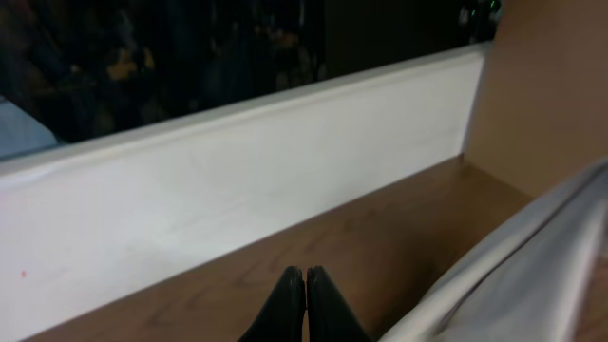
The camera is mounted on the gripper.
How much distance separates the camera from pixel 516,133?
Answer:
Approximately 0.930 metres
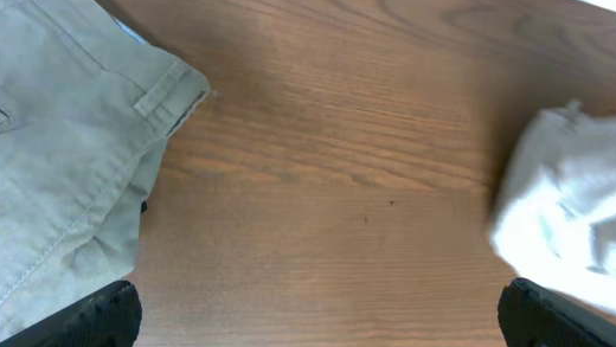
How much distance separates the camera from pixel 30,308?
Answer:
Approximately 0.223 metres
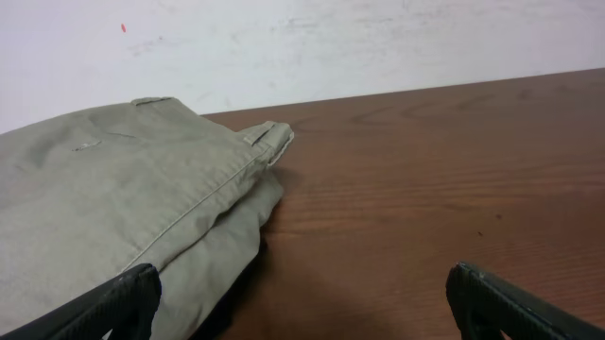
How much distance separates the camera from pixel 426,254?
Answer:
Approximately 0.299 metres
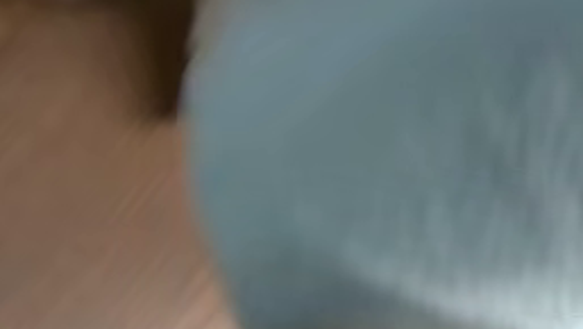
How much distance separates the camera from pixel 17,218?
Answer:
Approximately 0.364 metres
